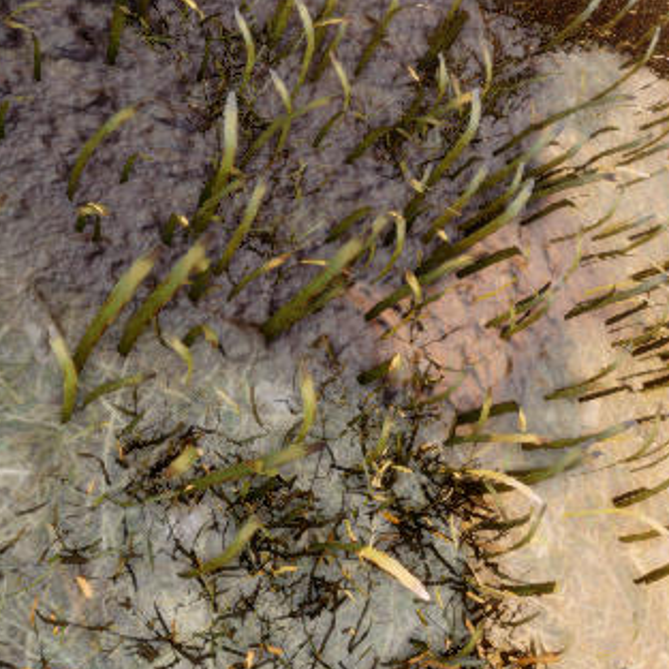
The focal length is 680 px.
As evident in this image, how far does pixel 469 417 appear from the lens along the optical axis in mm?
4904

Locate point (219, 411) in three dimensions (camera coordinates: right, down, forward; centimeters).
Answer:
(-63, 40, 433)

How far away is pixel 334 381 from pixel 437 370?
1.00m

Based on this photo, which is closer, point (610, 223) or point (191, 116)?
point (191, 116)

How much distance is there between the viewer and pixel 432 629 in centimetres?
466

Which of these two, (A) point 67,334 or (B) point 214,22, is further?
(B) point 214,22

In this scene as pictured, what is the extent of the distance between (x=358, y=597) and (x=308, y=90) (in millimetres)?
3726

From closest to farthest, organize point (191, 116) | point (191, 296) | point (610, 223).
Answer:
point (191, 296) < point (191, 116) < point (610, 223)

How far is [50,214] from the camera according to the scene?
4.38 m

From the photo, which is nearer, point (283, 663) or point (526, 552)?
point (283, 663)

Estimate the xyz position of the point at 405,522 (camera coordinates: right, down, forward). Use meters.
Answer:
(0.46, 1.09, 4.38)

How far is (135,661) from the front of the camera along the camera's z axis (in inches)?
145

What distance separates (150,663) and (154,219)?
96.3 inches

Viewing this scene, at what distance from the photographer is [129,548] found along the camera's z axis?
3.66m

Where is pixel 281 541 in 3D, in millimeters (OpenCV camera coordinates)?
(-235, 1041, 3946)

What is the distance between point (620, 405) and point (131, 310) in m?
4.58

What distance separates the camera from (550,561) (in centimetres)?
530

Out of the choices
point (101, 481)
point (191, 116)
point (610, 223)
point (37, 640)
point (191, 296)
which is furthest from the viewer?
point (610, 223)

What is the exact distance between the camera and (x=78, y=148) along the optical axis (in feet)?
15.1

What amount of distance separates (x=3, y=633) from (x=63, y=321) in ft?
4.90

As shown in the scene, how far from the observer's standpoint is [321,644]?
4.13 m

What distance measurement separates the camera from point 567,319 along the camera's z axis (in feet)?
20.5

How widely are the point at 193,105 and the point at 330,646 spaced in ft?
11.5
